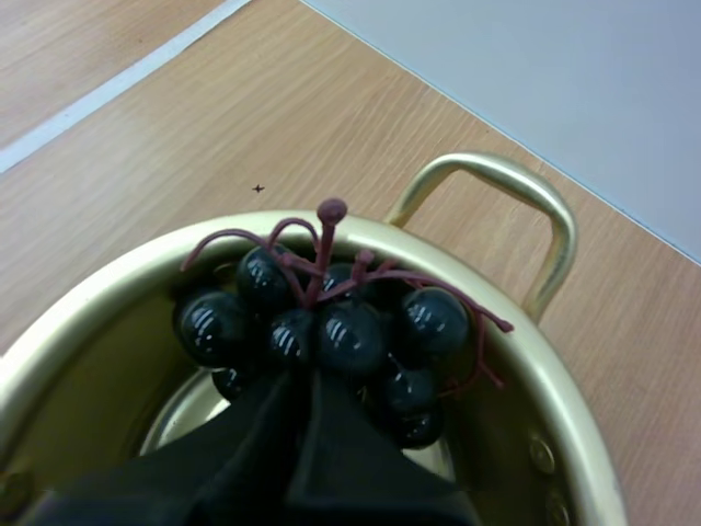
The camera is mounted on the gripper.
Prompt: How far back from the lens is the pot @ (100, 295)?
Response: Roughly 0.115 m.

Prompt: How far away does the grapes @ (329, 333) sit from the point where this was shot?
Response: Roughly 0.102 m.

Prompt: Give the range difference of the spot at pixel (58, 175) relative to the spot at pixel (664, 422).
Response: Roughly 0.028 m.

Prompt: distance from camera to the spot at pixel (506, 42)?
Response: Roughly 0.264 m.

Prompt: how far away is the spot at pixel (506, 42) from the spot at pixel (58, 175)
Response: Roughly 0.267 m.

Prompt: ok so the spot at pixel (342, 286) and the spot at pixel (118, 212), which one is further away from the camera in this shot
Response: The spot at pixel (118, 212).

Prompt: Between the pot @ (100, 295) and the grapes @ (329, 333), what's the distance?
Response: Roughly 0.065 m.

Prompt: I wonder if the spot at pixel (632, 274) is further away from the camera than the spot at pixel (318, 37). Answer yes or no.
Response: No.

